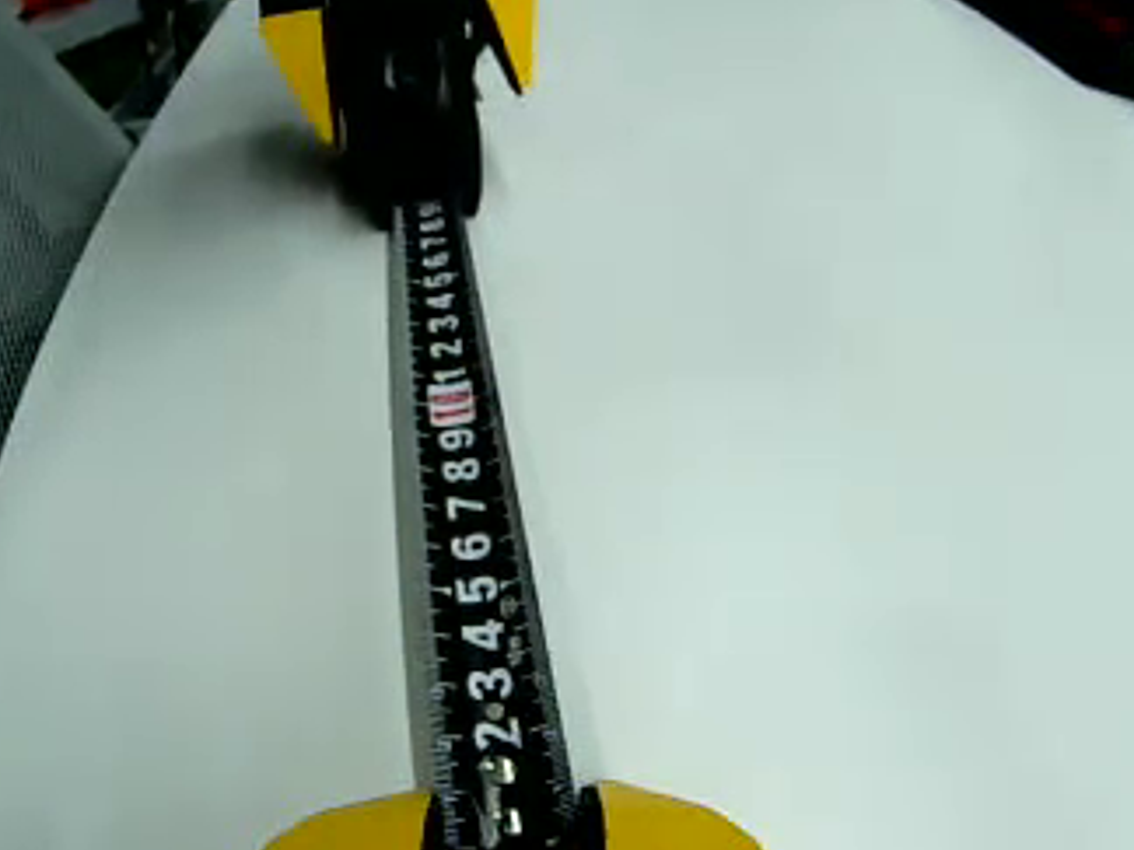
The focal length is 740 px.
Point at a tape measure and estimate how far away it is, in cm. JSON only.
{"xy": [498, 774], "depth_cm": 11.6}
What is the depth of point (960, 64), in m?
0.339
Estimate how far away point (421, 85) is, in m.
0.216
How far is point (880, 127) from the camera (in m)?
0.280
